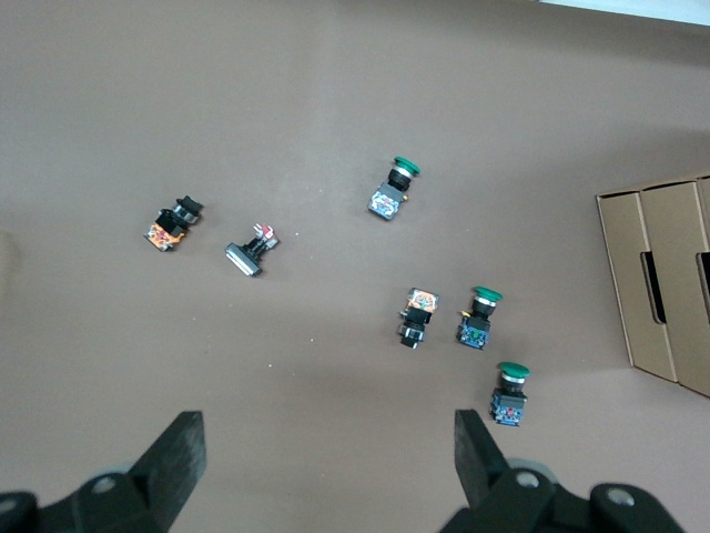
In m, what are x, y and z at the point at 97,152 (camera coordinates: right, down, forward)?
(-0.350, -0.155, 0.571)

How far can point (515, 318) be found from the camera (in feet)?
1.913

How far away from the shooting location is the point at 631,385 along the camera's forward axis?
23.13 inches

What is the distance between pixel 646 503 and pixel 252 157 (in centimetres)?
55.8

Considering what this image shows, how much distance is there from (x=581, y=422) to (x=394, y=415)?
0.260 metres

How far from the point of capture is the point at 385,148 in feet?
1.880

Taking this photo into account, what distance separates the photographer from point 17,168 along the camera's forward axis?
0.570 metres

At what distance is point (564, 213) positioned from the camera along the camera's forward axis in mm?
578

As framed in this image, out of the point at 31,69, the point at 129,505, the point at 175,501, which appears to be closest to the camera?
the point at 129,505

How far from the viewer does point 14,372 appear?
584mm

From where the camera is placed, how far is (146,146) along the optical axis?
0.572m

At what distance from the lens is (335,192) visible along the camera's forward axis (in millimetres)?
575

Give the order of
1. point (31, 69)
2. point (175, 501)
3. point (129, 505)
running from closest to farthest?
point (129, 505) → point (175, 501) → point (31, 69)

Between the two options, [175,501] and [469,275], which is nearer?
[175,501]

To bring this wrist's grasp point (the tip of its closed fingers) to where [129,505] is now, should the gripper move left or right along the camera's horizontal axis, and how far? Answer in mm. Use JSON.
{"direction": "left", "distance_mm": 42}

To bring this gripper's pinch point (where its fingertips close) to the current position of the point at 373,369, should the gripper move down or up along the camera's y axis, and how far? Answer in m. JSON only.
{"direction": "down", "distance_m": 0.078}

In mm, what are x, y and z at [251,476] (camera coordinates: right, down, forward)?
(-148, 289, 591)

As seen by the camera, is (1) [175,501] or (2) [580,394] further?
(2) [580,394]

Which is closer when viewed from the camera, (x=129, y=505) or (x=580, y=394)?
(x=129, y=505)

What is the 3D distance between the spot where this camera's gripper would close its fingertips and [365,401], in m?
0.442

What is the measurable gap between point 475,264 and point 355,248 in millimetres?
163

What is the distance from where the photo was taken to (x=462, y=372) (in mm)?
586

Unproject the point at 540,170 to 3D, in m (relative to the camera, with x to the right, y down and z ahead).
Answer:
(0.246, -0.131, 0.575)

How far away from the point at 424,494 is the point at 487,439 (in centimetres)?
53.9

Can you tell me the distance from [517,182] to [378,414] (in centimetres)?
36.7

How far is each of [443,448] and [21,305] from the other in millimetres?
609

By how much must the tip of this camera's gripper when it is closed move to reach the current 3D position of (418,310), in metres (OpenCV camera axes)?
(0.091, -0.005, 0.400)
